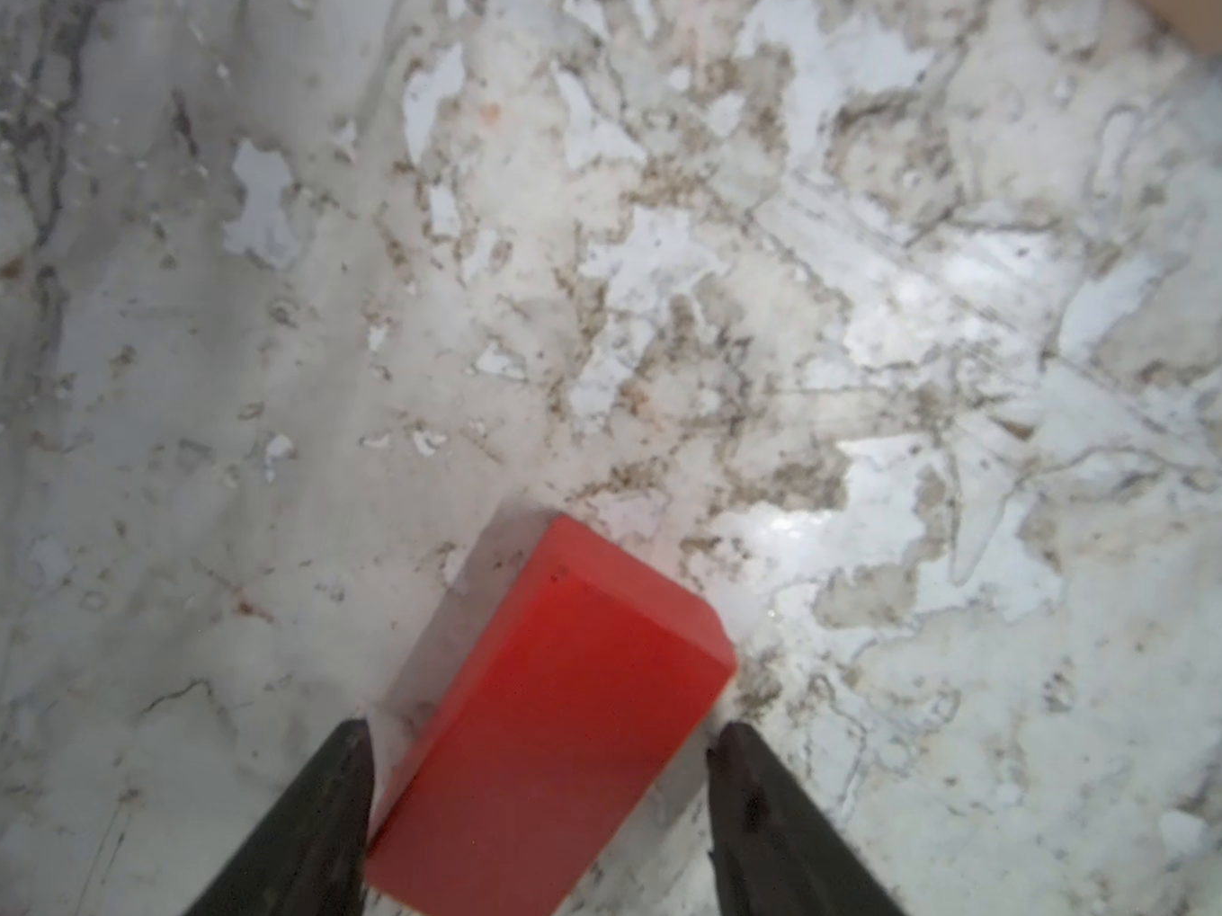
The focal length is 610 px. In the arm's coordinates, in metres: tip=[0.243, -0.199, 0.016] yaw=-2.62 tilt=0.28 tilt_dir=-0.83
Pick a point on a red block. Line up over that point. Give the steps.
Red block: pixel (602, 664)
Where the gripper would land: (536, 745)
Error right in the image ≈ 0.010 m
Error up in the image ≈ 0.020 m
Image right, in the arm's axes = (cos(yaw), sin(yaw)) = (cos(-2.62), sin(-2.62)) = (-0.867, -0.498)
Image up, in the arm's axes = (-sin(yaw), cos(yaw)) = (0.498, -0.867)
Move = error right × image right + error up × image up = 0.010 × (-0.867, -0.498) + 0.020 × (0.498, -0.867) = (0.001, -0.022) m
New position = tip + move = (0.243, -0.199) + (0.001, -0.022) = (0.244, -0.221) m
Distance to move = √(0.001² + (-0.022)²) = 0.022 m
Lined up to begin with (within 0.02 m)? 0.022 ≥ 0.02, so no
